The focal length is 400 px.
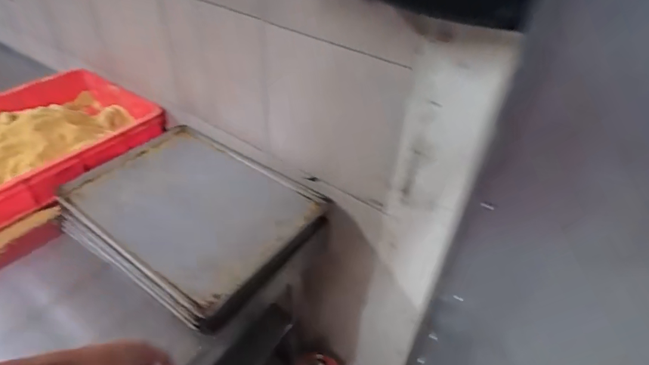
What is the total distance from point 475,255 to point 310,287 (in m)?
0.61

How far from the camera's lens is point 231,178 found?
0.92 metres

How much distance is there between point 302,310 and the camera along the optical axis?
1.14 meters

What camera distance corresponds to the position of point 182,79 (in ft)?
3.99

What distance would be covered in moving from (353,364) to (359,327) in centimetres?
14.7

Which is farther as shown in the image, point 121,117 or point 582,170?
point 121,117

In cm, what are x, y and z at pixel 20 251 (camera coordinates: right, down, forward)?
(-62.9, 14.3, 83.5)

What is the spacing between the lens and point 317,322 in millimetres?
1160

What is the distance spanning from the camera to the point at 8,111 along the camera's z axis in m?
1.11

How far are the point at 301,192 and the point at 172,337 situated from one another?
365 millimetres

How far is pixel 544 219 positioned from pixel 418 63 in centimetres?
28.8

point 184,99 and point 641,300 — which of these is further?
point 184,99

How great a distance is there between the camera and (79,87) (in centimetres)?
130.3

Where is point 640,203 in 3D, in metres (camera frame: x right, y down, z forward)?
(0.364, 0.024, 0.465)

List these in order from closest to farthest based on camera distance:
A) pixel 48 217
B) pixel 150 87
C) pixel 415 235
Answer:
pixel 415 235
pixel 48 217
pixel 150 87

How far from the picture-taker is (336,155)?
970mm

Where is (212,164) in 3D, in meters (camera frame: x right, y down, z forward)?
(-0.265, -0.043, 0.950)

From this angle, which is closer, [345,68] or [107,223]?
[345,68]

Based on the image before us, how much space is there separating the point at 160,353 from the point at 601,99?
591mm

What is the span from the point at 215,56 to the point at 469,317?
2.773 feet

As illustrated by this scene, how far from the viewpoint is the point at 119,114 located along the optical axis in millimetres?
1196

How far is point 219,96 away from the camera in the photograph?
3.912 feet

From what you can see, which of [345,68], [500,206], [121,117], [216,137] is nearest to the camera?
[500,206]
